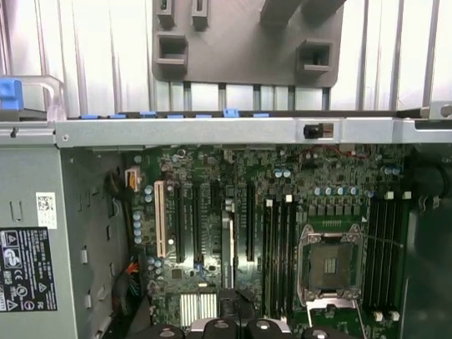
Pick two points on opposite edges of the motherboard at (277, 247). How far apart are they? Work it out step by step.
Real size ≈ 31.1 cm
Edges: (141, 247), (404, 247)
Apparent size = 404 - 141 = 263 px
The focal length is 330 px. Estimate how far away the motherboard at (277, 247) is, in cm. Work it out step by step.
Distance = focal length * real size / apparent size = 330 * 31.1 / 263 = 39.0 cm
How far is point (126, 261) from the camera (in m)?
0.38
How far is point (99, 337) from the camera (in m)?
0.28
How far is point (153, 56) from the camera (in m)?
0.34
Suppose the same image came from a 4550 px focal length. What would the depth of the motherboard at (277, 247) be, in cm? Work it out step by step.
Distance = focal length * real size / apparent size = 4550 * 31.1 / 263 = 538.0 cm
